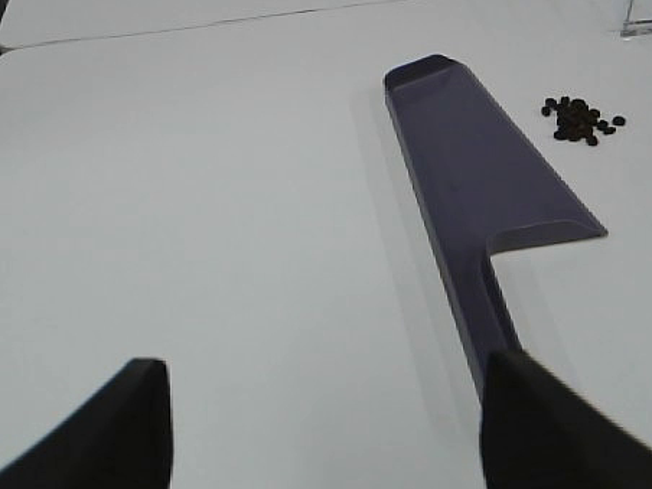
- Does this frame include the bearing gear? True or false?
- False.
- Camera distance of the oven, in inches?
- I can't spot any oven.
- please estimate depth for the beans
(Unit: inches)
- 22.1 inches.
